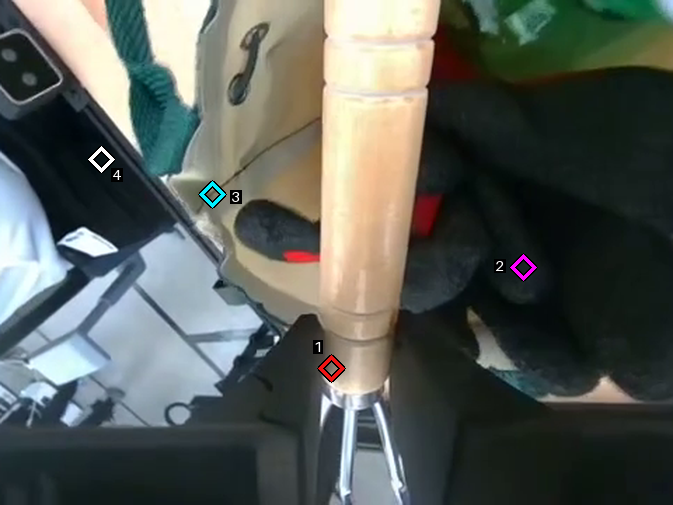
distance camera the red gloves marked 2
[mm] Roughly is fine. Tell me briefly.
Seen from the camera, the red gloves marked 2 lies at a depth of 129mm.
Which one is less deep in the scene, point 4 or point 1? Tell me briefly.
Of point 1 and point 4, the one nearer the lens is point 1.
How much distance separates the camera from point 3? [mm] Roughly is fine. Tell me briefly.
The estimated depth of point 3 from the camera is 151mm.
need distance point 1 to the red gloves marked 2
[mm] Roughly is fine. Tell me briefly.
distance from point 1 to the red gloves marked 2 is roughly 64mm
